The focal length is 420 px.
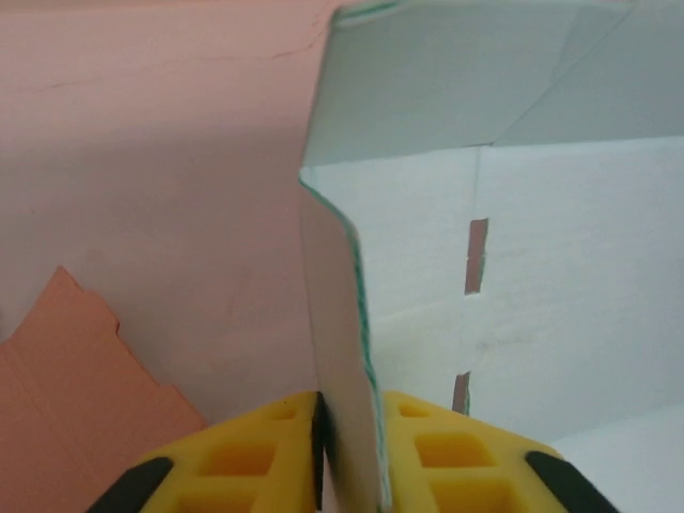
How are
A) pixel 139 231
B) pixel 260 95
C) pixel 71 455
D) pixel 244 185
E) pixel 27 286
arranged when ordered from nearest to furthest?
pixel 71 455
pixel 27 286
pixel 139 231
pixel 244 185
pixel 260 95

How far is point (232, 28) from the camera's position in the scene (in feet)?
0.987

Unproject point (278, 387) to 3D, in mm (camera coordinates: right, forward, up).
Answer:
(-27, 173, -54)

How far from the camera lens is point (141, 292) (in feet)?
0.597

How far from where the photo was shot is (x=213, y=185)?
222 mm

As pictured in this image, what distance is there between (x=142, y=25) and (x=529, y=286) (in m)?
0.291

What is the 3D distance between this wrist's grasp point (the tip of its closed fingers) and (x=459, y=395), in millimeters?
91

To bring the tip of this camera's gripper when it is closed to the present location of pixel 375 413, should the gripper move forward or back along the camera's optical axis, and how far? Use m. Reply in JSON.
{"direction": "back", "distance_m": 0.033}

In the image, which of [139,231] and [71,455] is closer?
[71,455]

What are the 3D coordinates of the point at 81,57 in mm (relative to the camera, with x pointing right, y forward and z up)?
(-158, 251, 120)

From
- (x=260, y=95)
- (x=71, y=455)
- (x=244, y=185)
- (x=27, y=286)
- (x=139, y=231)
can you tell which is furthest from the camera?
(x=260, y=95)

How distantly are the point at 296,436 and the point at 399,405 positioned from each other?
2.2 centimetres

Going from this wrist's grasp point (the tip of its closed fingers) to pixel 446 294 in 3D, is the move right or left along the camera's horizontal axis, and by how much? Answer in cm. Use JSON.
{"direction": "right", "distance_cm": 3.9}

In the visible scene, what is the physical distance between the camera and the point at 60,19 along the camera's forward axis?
265mm

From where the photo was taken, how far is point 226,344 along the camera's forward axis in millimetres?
178

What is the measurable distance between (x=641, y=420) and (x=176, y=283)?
0.228m

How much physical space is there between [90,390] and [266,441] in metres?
0.114

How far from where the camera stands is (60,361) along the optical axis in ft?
0.508

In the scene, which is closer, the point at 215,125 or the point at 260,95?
the point at 215,125

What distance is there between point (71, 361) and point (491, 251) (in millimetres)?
168

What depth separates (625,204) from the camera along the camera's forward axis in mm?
194

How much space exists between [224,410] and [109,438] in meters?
0.040

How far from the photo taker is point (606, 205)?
0.190 metres

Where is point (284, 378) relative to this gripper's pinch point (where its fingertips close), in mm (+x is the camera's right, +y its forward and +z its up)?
(-26, 82, -17)

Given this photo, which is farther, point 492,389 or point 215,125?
point 215,125

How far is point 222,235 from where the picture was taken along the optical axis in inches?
8.12

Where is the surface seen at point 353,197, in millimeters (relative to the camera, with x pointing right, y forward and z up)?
(4, 153, 21)
